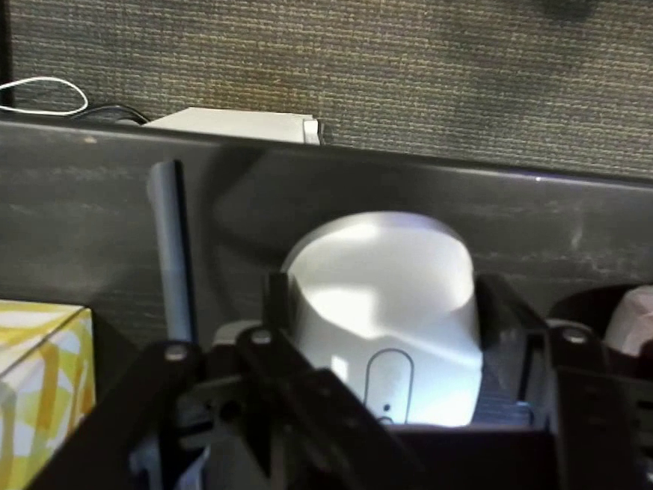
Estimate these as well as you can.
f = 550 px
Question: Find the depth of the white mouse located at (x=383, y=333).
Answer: about 15.1 cm

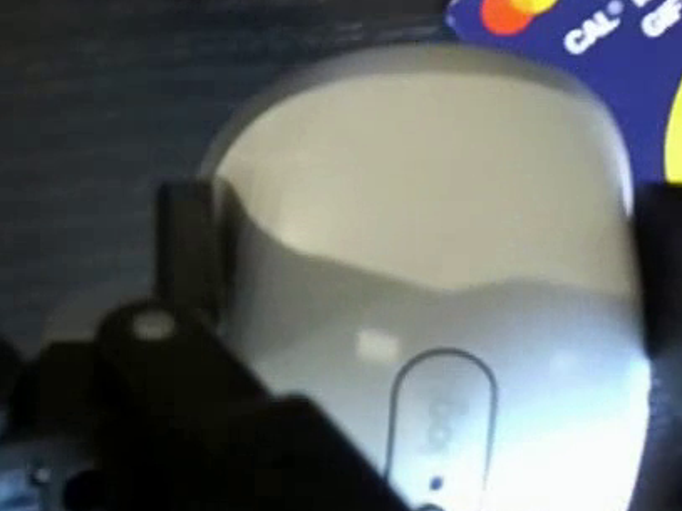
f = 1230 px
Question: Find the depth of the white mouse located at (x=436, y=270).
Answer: about 15.8 cm

